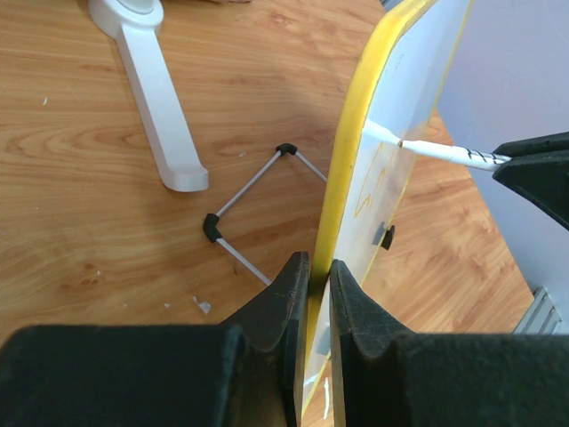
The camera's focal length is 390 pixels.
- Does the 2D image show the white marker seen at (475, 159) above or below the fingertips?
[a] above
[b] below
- [a] above
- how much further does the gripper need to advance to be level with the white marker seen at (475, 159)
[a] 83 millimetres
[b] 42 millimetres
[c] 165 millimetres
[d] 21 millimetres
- [a] 83 millimetres
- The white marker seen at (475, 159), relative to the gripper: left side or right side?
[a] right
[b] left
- [a] right
